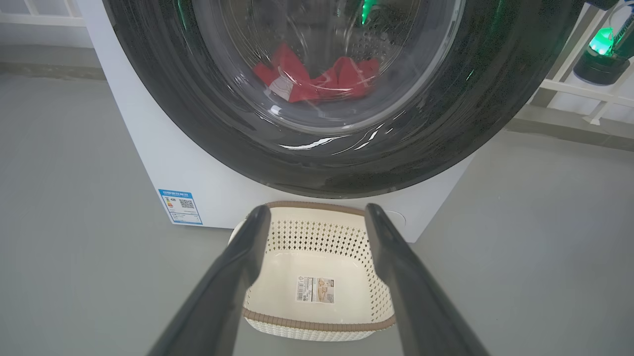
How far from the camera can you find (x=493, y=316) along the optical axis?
0.518 metres

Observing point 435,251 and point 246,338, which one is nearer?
point 246,338

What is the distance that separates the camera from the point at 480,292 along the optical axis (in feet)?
1.815

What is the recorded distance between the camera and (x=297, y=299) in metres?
0.463

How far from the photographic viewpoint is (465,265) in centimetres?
60.0

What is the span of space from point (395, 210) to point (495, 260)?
363mm

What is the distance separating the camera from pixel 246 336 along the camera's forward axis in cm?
41.0

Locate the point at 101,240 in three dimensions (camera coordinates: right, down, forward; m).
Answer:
(-0.421, 0.100, 0.460)

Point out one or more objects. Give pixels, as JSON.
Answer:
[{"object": "drum", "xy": [386, 39]}, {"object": "clothes", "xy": [317, 82]}, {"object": "washing machine", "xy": [168, 149]}]

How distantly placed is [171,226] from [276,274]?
0.249m

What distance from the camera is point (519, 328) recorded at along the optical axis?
510 millimetres

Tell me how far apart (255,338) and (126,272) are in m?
0.264

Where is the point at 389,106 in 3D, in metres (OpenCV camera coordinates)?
(0.101, -0.116, 0.340)

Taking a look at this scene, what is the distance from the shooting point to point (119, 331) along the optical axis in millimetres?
366

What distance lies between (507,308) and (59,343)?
0.843 m

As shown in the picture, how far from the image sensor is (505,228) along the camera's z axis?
726 millimetres

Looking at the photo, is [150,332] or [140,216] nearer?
[150,332]
